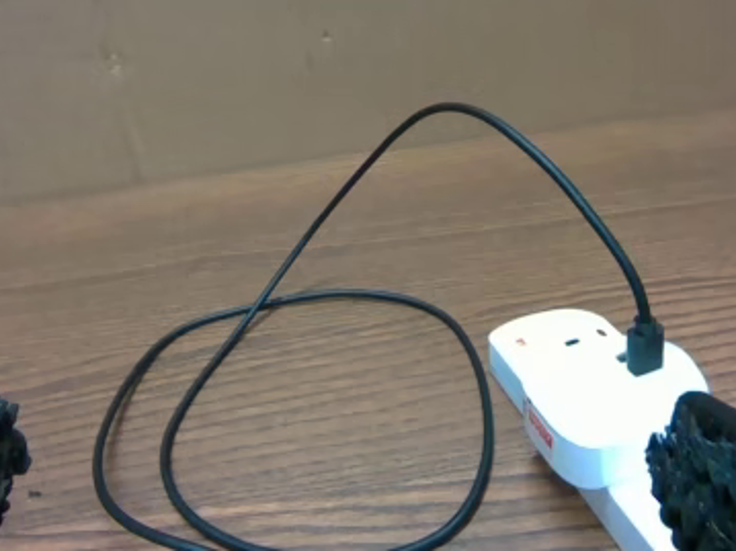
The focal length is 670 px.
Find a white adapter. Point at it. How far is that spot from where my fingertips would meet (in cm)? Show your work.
Where the fingertips would meet: pixel (345, 423), depth ≈ 9.5 cm
White adapter: pixel (595, 408), depth ≈ 26.0 cm
Forward = object depth − fingertip depth = 26.0 − 9.5 = 16.5 cm
Right of the fingertips ≈ 9.8 cm
Down from the fingertips ≈ 5.5 cm
Total distance = √(forward² + right² + down²) = √(16.5² + 9.8² + 5.5²) = 20.0 cm
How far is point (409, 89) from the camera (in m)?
0.619
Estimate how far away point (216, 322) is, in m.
0.427
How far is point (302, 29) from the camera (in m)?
0.593
